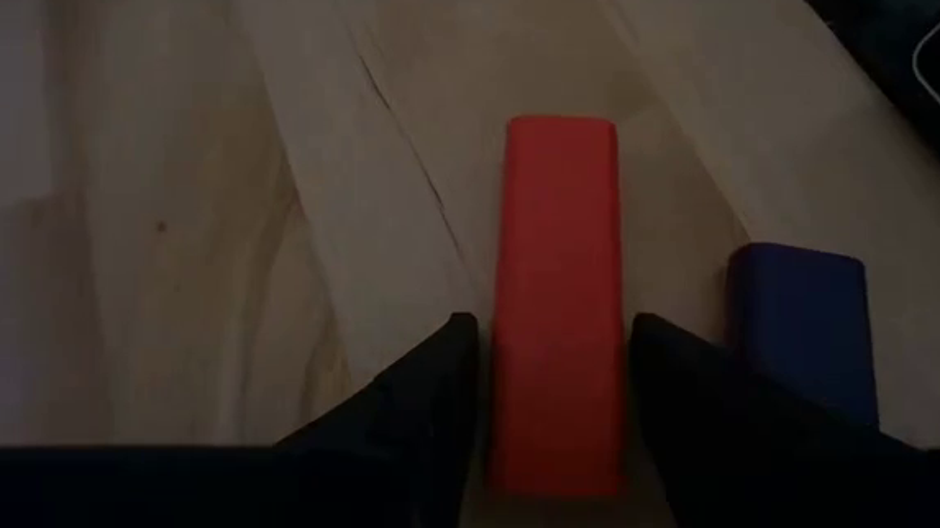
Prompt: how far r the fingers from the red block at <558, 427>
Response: approximately 2.3 cm

